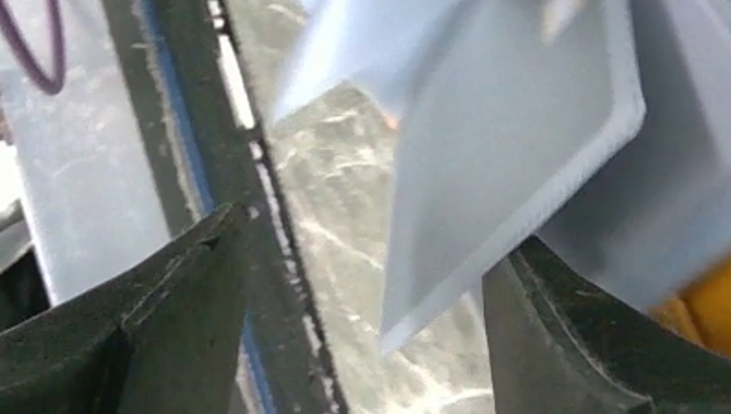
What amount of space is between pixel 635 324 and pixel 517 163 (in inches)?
1.64

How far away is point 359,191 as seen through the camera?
0.236 metres

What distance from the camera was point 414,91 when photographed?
0.174 m

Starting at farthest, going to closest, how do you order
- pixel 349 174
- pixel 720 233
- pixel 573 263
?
pixel 349 174 → pixel 573 263 → pixel 720 233

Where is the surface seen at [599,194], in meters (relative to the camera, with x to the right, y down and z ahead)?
(0.040, -0.002, 0.135)

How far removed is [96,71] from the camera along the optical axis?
42.2cm

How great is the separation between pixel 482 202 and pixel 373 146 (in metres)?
0.092

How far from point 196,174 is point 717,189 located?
253 millimetres

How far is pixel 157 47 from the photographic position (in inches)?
13.12

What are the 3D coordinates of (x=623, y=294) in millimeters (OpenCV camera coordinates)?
(43, 14, 133)

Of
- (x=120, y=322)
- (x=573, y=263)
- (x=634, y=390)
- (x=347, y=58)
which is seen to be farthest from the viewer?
(x=347, y=58)

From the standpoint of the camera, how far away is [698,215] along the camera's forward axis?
11.9 cm

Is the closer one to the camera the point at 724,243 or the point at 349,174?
the point at 724,243

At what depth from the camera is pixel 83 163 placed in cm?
50.1

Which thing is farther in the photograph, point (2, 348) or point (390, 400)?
point (390, 400)

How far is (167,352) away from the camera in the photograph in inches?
3.86

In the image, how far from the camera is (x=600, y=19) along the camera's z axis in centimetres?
11.5

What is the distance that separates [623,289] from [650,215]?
14mm

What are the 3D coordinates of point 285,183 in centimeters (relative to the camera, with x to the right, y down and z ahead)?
(-2.7, -0.8, 27.6)

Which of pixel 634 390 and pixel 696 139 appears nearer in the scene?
pixel 634 390

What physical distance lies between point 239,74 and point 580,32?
7.26 inches

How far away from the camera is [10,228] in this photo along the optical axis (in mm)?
1066

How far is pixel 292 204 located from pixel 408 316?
129 millimetres
